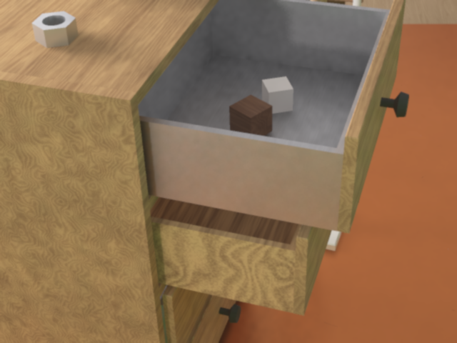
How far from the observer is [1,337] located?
99.9 cm

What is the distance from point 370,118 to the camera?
73.5 centimetres

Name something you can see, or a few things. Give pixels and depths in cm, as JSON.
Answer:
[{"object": "nut", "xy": [55, 29], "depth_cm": 76.8}, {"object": "cube", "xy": [251, 116], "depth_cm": 83.5}]

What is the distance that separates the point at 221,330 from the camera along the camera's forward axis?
1133mm

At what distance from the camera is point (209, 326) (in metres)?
1.060

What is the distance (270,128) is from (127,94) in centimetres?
22.0

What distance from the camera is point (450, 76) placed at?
5.721 ft

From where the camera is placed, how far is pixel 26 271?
897 millimetres

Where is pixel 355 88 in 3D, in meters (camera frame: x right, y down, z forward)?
(0.158, -0.103, 0.942)

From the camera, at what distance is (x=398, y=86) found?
67.52 inches

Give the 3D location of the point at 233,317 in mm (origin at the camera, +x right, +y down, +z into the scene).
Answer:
(8, 208, 1083)

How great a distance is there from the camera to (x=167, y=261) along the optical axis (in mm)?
843

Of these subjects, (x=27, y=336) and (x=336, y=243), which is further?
(x=336, y=243)

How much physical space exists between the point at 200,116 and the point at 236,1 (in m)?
0.167

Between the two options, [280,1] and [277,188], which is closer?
[277,188]

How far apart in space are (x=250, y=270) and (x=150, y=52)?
0.822 feet

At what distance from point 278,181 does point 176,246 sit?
6.37 inches

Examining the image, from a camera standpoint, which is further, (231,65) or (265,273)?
(231,65)
